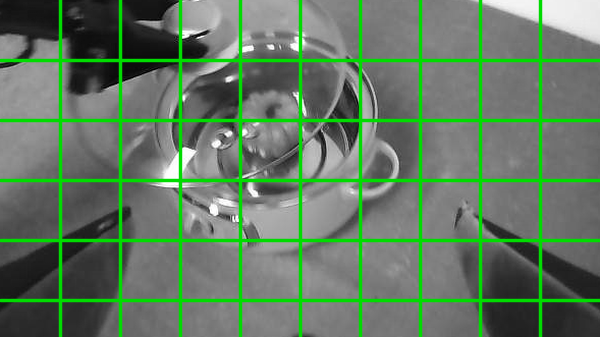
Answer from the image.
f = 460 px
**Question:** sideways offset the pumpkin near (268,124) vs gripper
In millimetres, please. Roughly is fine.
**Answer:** My estimate is 30 mm left.

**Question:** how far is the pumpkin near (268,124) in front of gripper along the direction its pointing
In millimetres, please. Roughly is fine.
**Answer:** It's 360 mm.

